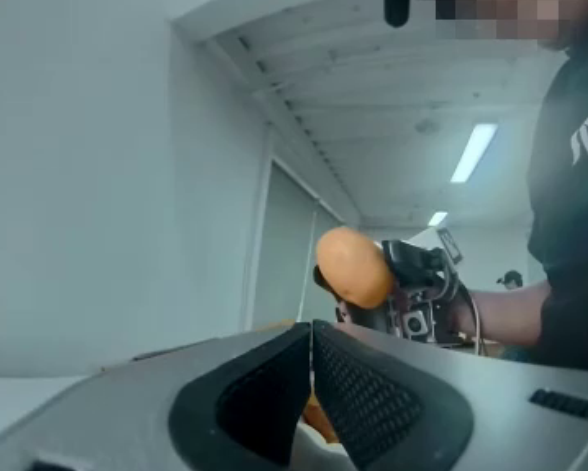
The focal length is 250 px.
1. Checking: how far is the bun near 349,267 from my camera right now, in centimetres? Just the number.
22.7
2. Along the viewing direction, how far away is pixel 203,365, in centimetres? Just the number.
7.8
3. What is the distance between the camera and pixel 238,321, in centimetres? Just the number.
162.4
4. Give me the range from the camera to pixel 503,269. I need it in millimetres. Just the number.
3388
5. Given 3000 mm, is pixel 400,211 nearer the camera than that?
no
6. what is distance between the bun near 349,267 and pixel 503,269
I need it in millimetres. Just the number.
4677
